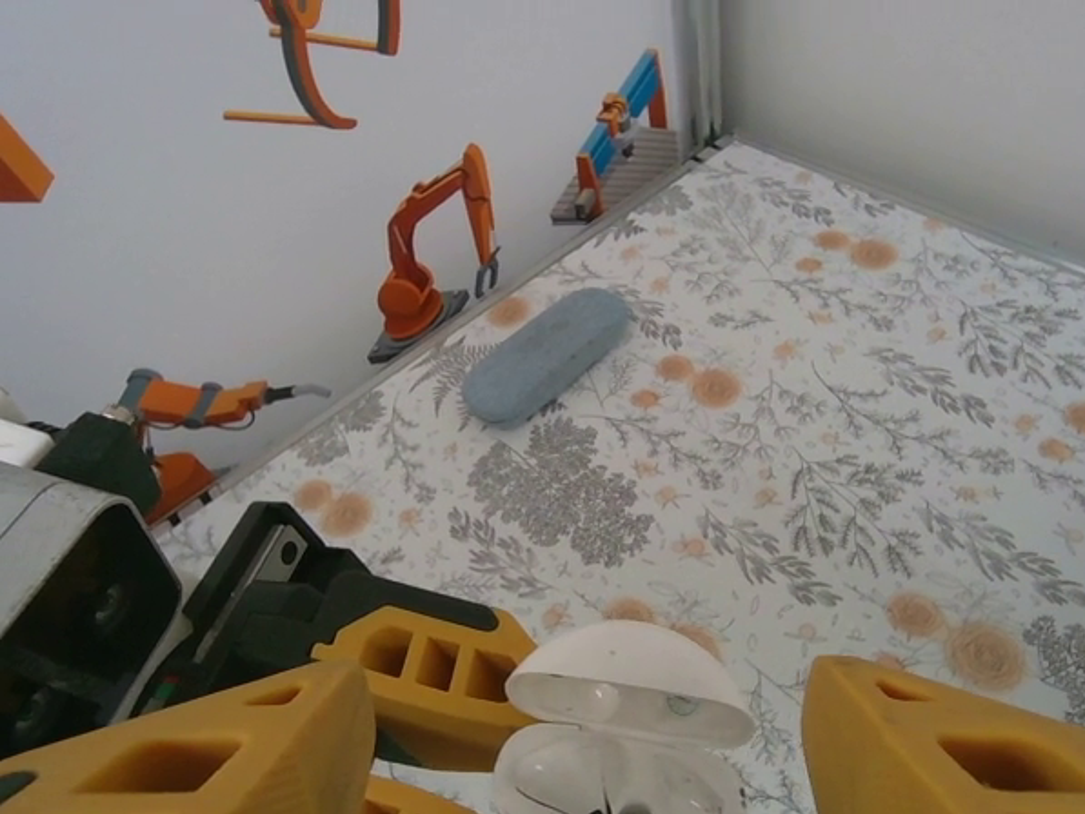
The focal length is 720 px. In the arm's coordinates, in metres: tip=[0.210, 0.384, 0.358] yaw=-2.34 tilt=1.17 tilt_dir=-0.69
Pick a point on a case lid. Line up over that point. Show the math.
Case lid: pixel (637, 680)
Where the gripper would land: (637, 791)
Gap right in the picture ~ 0.003 m
Gap up in the picture ~ 0.016 m
Picture right, in the arm's axes = (cos(yaw), sin(yaw)) = (cos(-2.34), sin(-2.34)) = (-0.696, -0.718)
Picture up, in the arm's axes = (-sin(yaw), cos(yaw)) = (0.718, -0.696)
Move = gap right * picture right + gap up * picture up = 0.003 * (-0.696, -0.718) + 0.016 * (0.718, -0.696) = (0.009, -0.013) m
New position = tip + move = (0.210, 0.384) + (0.009, -0.013) = (0.219, 0.371) m
Length of the move = sqrt(0.009**2 + (-0.013)**2) = 0.016 m
Already lined up (within 0.02 m)? 0.016 < 0.02, so yes
